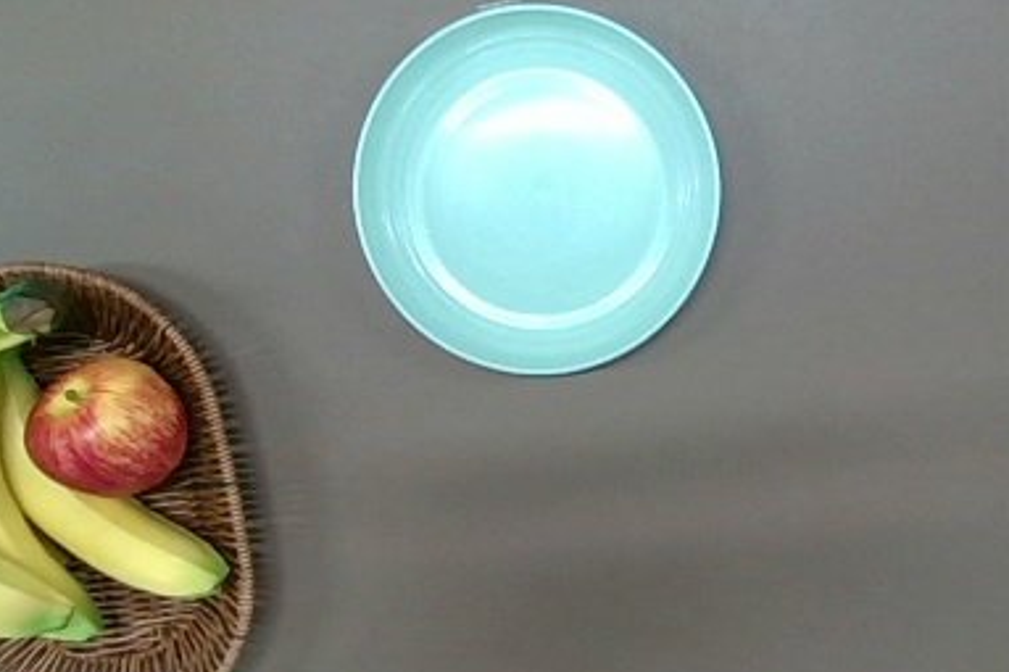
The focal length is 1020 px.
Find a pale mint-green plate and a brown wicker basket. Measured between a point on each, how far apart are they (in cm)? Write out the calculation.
Pale mint-green plate: pixel (536, 154), depth ≈ 56.6 cm
Brown wicker basket: pixel (159, 654), depth ≈ 60.3 cm
Gap in the image plane ≈ 36.8 cm
Depth gap = 60.3 − 56.6 = 3.7 cm
Straight-line distance = √(gap in the image plane² + depth gap²) = √(36.8² + 3.7²) = 37.0 cm
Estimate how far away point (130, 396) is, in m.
0.533
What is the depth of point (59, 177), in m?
0.584
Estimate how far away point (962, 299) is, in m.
0.574
